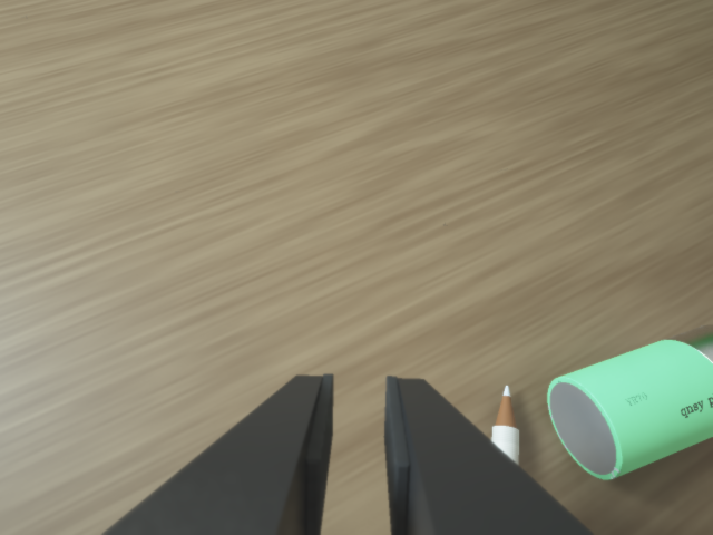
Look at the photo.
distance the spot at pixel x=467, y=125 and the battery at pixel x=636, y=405 15.0 cm
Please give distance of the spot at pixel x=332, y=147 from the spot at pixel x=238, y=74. 6.7 cm
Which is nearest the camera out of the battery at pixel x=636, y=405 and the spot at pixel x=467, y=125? the battery at pixel x=636, y=405
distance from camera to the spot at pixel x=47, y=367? 16.5 cm
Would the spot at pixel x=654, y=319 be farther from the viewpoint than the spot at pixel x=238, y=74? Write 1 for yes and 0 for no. 0
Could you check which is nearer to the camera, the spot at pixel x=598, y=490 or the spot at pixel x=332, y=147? the spot at pixel x=598, y=490
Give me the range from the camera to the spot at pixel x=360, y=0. 27.8 cm
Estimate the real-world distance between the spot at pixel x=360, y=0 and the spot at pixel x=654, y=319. 23.0 cm
